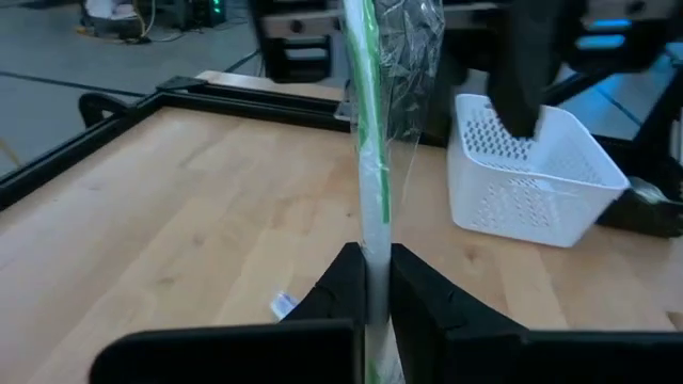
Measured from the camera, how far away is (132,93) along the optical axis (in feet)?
8.660

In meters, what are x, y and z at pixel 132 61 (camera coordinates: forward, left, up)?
(3.192, 1.973, 1.252)

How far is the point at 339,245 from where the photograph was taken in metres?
0.336

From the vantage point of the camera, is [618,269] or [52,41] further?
[52,41]

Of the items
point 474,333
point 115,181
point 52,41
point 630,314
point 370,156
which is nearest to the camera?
point 474,333

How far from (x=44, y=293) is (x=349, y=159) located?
13.25 inches

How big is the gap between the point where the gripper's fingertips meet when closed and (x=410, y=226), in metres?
0.264

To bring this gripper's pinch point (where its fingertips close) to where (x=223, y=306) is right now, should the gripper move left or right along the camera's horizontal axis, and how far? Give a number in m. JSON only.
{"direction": "left", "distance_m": 0.106}

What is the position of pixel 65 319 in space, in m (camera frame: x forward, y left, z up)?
(0.252, 0.206, -0.092)

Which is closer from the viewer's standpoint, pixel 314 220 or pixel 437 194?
pixel 314 220

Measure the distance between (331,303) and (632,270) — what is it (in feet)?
1.313

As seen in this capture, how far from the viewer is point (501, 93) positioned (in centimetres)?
11.8

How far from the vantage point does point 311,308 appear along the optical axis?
66 millimetres

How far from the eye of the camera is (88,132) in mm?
433

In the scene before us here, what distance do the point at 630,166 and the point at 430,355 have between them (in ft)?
1.857

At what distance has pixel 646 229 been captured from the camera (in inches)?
14.94

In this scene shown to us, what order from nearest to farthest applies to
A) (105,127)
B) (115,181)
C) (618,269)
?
(618,269) < (115,181) < (105,127)

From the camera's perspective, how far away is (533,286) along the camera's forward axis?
314mm

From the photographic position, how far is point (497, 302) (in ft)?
0.973

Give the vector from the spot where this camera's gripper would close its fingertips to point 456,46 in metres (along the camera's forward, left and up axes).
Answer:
(0.058, -0.044, 0.092)

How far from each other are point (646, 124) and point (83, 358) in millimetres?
658

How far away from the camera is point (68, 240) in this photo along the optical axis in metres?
0.313

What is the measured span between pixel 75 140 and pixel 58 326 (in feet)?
0.862

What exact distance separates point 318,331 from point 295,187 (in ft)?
1.228

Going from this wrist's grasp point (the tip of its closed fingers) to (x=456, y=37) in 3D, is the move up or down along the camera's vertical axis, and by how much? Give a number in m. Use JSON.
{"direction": "up", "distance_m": 0.094}

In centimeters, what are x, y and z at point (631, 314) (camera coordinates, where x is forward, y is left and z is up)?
(29.8, -25.0, -10.3)

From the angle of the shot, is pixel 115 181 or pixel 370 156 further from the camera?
pixel 115 181
